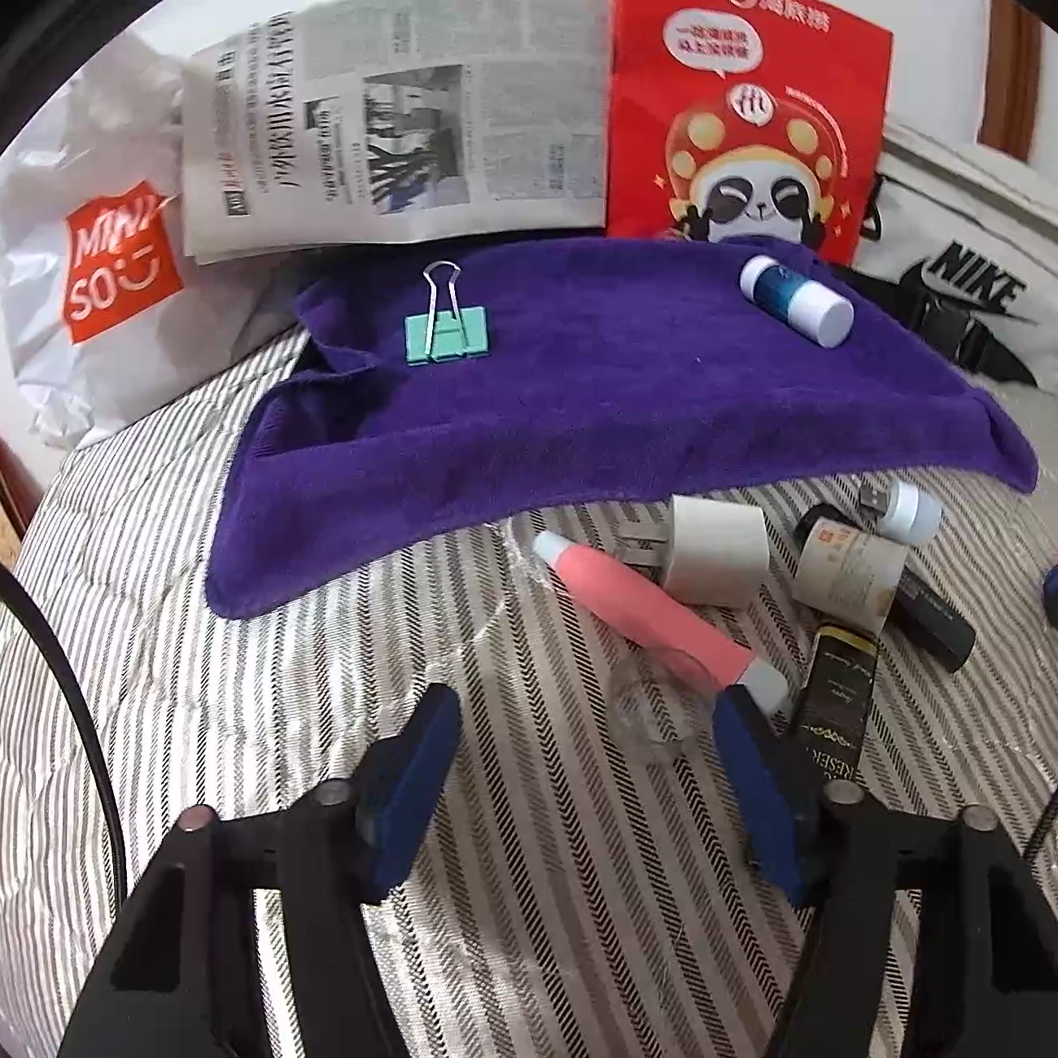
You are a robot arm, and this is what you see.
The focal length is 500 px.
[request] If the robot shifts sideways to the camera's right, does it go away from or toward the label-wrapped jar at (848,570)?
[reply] Toward
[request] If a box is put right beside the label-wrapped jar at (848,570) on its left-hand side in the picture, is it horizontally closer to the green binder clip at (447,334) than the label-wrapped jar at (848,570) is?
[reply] Yes
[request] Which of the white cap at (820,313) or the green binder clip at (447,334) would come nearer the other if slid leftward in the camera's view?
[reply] The white cap
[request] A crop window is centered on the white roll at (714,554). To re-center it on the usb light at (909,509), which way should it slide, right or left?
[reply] Right
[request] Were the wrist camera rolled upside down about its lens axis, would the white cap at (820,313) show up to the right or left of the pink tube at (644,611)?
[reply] Left
